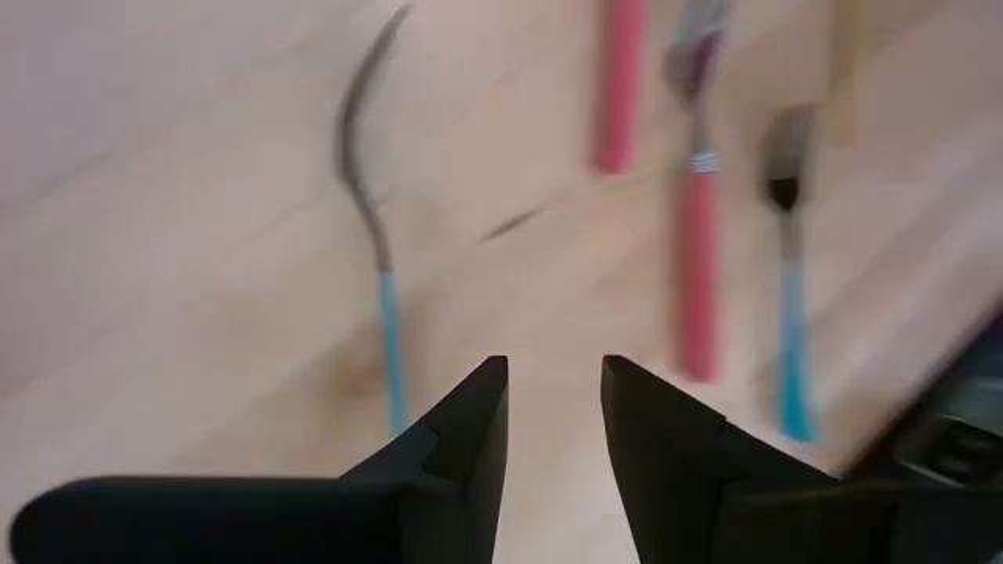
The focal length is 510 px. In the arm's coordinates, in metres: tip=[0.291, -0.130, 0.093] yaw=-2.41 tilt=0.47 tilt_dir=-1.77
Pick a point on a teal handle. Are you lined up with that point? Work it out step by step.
Teal handle: pixel (800, 423)
Where the gripper would land: (436, 318)
Offset right in the image ≈ 0.196 m
Offset up in the image ≈ -0.067 m
Image right, in the arm's axes = (cos(yaw), sin(yaw)) = (cos(-2.41), sin(-2.41)) = (-0.744, -0.668)
Image up, in the arm's axes = (-sin(yaw), cos(yaw)) = (0.668, -0.744)
Move = offset right · image right + offset up · image up = 0.196 · (-0.744, -0.668) + (-0.067) · (0.668, -0.744) = (-0.191, -0.081) m
Goal = tip + move = (0.291, -0.130) + (-0.191, -0.081) = (0.100, -0.211) m
Distance to move = √((-0.191)² + (-0.081)²) = 0.207 m
Lined up (within 0.02 m)? 0.207 ≥ 0.02, so no
